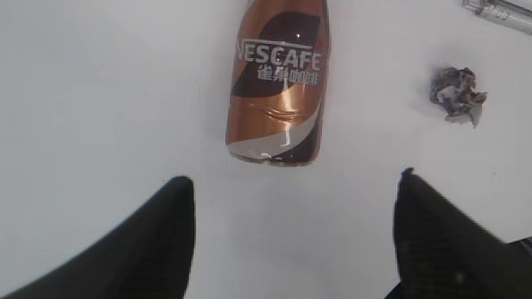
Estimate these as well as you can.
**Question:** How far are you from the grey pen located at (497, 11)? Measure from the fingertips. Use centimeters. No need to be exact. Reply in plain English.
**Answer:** The grey pen located at (497, 11) is 25cm away.

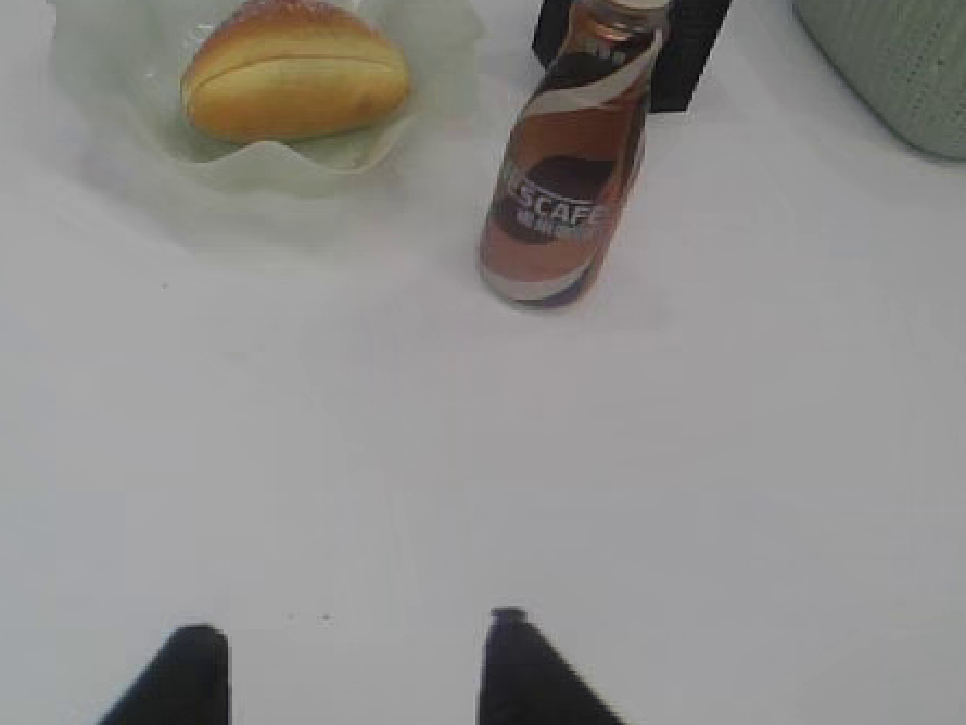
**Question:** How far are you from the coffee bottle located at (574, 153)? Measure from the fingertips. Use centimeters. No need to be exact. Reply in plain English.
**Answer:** The coffee bottle located at (574, 153) is 35cm away.

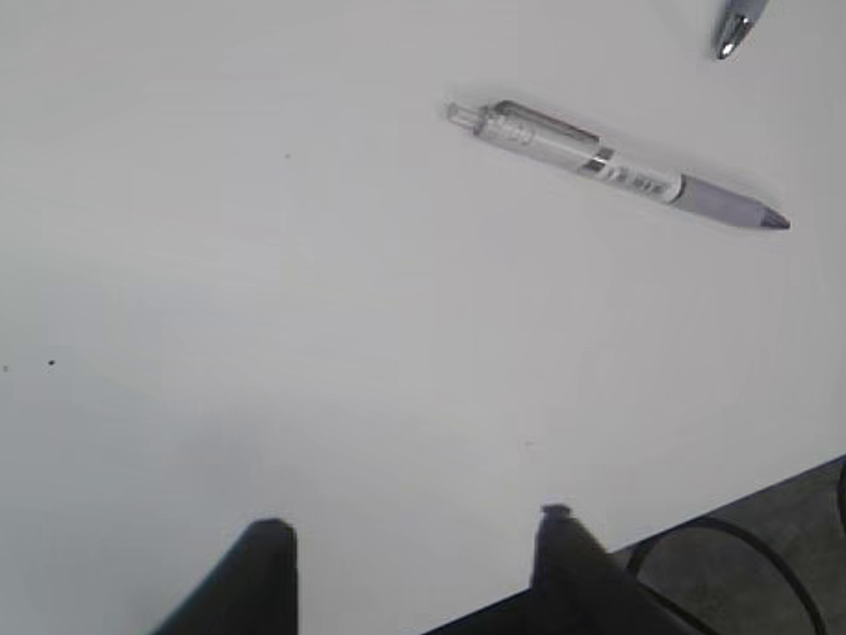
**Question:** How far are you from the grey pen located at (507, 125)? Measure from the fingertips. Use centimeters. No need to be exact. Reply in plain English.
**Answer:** The grey pen located at (507, 125) is 23cm away.

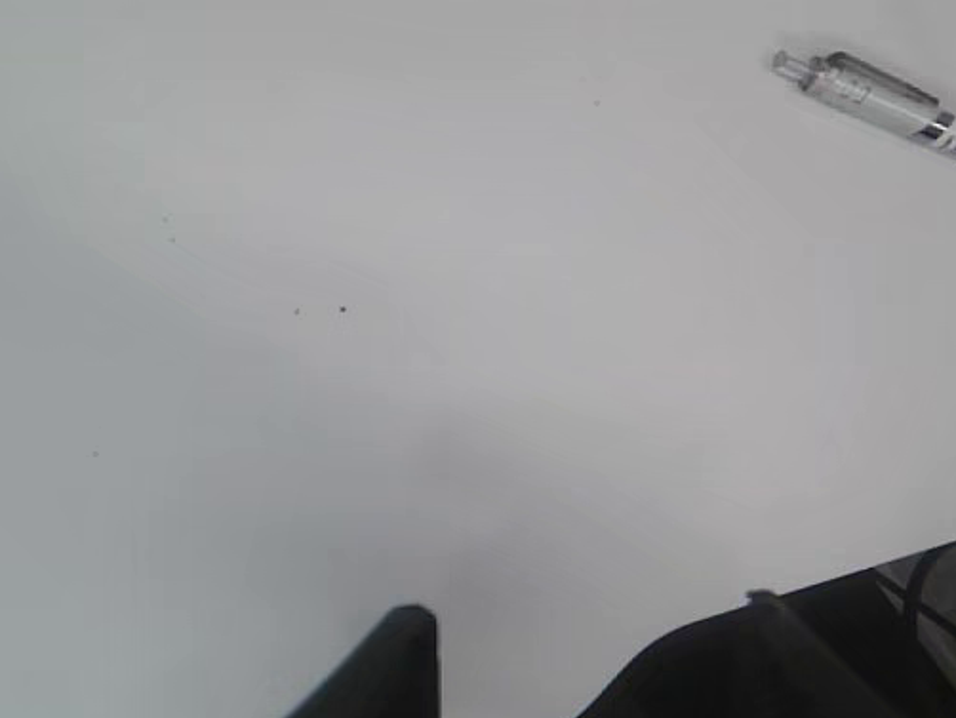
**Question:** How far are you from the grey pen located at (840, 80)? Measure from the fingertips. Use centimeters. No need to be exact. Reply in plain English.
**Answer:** The grey pen located at (840, 80) is 24cm away.

